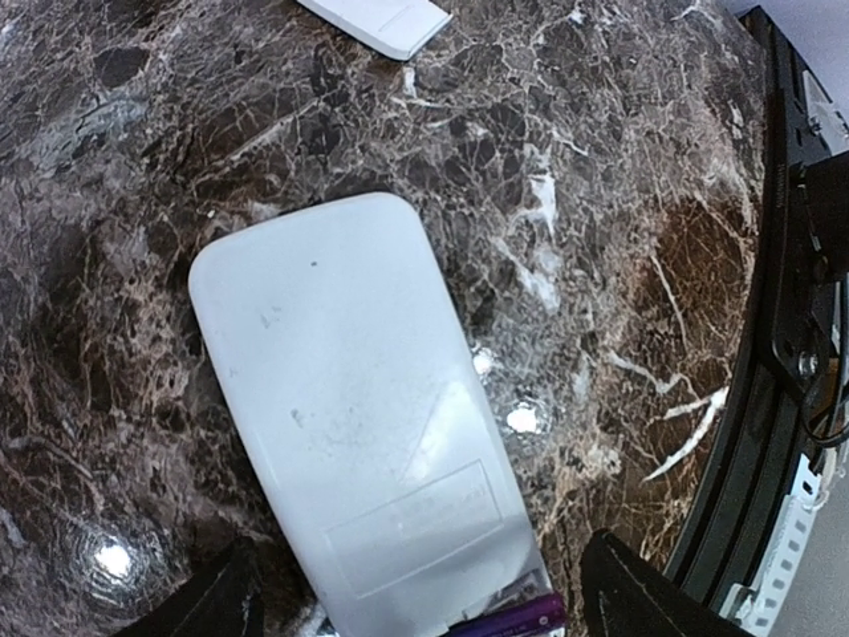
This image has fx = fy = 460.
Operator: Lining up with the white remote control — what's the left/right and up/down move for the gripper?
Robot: 0.5 inches to the left, 1.2 inches up
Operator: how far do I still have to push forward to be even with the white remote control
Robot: approximately 0.5 inches
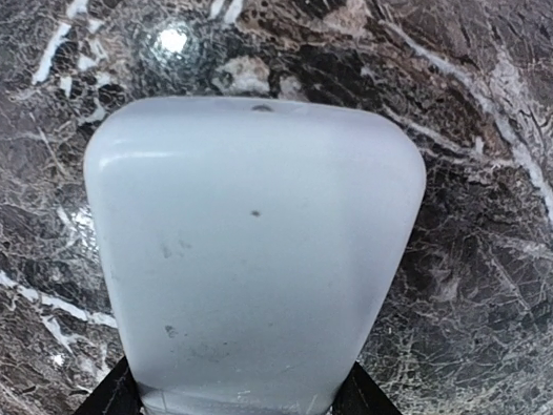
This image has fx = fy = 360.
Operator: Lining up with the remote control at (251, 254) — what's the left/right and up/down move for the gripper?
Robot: 0.1 inches to the right, 2.2 inches up
